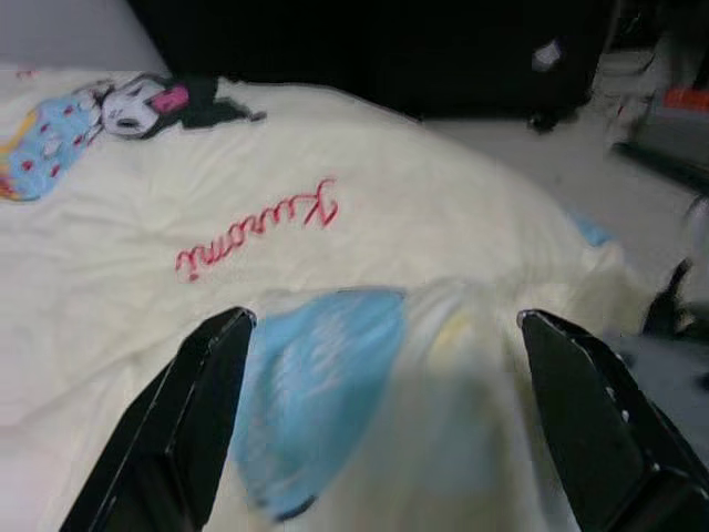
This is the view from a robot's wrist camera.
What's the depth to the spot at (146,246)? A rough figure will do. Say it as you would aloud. Thirty-nine centimetres
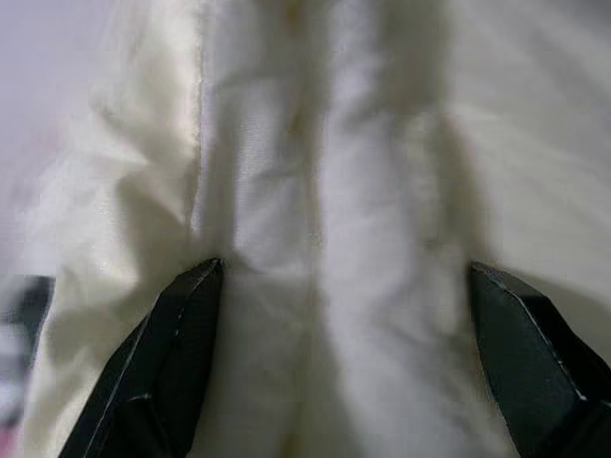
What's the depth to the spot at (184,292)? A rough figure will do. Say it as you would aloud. Nine centimetres
